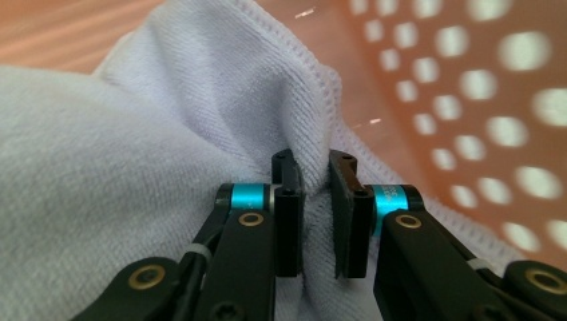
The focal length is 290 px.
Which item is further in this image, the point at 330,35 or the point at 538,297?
the point at 330,35

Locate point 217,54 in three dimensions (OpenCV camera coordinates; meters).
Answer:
(-0.023, -0.037, 0.102)

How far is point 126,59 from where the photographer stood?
10.7 cm

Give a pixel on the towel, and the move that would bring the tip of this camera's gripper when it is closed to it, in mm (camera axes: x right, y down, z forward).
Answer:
(201, 100), offset (-39, -29, -10)

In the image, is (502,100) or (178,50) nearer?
(502,100)

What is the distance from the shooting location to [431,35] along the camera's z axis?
9.3 cm

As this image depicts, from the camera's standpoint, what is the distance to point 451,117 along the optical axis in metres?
0.098

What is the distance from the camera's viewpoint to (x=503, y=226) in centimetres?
7.7

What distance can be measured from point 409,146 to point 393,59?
0.038 metres

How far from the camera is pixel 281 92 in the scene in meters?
0.093

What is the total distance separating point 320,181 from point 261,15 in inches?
2.28

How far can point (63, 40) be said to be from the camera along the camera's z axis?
5.96 inches

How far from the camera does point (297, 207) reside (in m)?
0.079

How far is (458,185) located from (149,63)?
12.1 cm

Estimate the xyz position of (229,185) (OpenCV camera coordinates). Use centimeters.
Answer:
(-1.6, 0.7, 8.7)

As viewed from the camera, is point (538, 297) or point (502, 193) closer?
point (538, 297)

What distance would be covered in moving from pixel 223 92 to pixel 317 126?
0.036 metres

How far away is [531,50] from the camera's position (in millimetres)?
66
